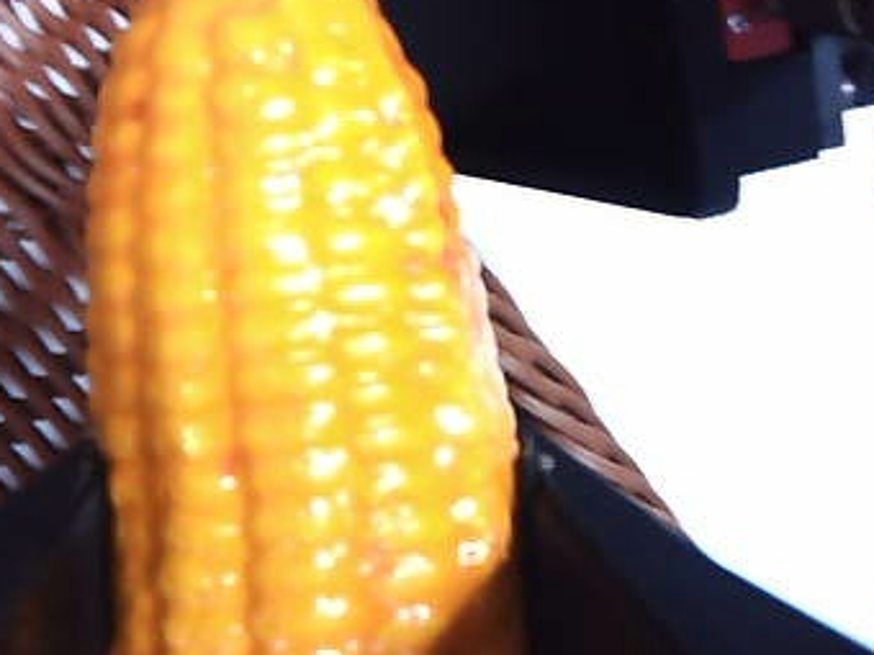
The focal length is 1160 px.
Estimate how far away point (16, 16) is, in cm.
24.0
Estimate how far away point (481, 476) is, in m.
0.12
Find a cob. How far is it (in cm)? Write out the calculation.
Pixel: (299, 432)
Opposite edges: (94, 382), (497, 363)
Apparent size = sqrt((497 - 94)^2 + (382 - 363)^2) = 403 px
Actual size ≈ 4.3 cm
Depth = focal length * actual size / apparent size = 1160 * 4.3 / 403 = 12.4 cm
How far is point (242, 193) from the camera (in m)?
0.12
